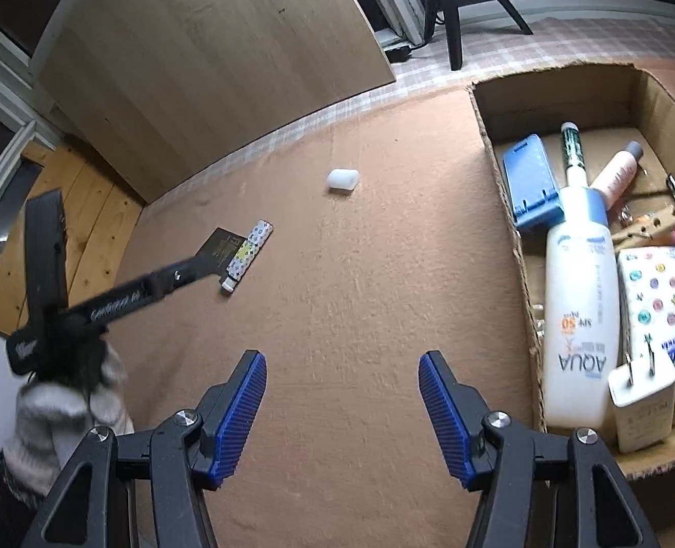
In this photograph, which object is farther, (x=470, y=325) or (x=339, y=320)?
(x=339, y=320)

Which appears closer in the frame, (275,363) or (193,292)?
(275,363)

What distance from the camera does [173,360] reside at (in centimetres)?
32.6

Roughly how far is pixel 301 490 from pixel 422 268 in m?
0.188

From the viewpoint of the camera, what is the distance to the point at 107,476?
0.046 m

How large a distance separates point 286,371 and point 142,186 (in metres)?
0.541

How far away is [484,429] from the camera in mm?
69

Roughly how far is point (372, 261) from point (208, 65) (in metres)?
0.363

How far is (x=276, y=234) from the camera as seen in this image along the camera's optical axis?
0.320m

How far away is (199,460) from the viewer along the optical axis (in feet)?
0.199

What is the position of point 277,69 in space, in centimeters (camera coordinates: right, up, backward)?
(-8.0, 27.0, -35.0)

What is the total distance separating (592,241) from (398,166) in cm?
18.4

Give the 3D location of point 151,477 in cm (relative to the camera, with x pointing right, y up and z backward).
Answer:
(-4.1, -4.4, -4.9)

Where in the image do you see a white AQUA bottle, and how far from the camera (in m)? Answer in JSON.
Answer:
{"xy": [578, 309], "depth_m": 0.128}

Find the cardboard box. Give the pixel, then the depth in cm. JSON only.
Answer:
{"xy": [555, 94], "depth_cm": 17.5}

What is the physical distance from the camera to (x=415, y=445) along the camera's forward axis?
0.174 metres

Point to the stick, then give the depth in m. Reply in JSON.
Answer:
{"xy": [250, 252], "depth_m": 0.314}

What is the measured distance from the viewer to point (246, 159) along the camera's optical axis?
1.431ft

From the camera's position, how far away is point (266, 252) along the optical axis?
314 mm

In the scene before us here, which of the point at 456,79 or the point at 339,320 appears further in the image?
the point at 456,79
